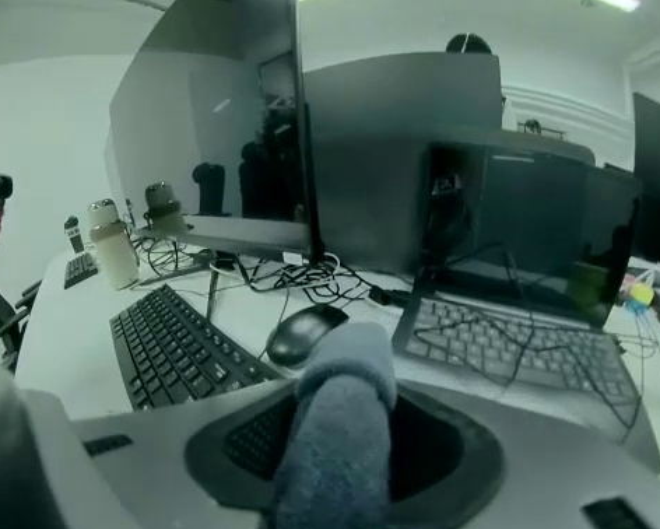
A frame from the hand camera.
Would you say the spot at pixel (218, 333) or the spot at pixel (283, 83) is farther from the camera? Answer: spot at pixel (218, 333)
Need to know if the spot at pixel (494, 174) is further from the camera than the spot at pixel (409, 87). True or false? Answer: False
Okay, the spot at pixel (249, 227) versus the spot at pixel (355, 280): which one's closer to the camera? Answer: spot at pixel (249, 227)
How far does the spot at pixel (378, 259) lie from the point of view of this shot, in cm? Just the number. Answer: 35.8
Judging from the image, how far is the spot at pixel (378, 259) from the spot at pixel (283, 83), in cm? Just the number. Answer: 28.5
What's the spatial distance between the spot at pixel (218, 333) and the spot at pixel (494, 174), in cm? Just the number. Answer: 39.1
